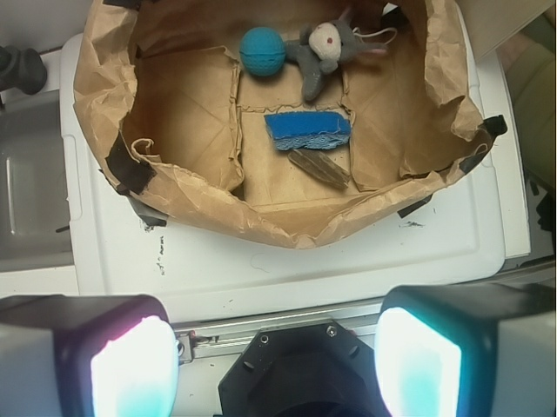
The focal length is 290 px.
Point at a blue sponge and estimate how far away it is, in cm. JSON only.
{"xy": [307, 129], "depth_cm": 24.3}
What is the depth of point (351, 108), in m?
0.26
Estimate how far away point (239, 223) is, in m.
0.14
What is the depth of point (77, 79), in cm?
16.6
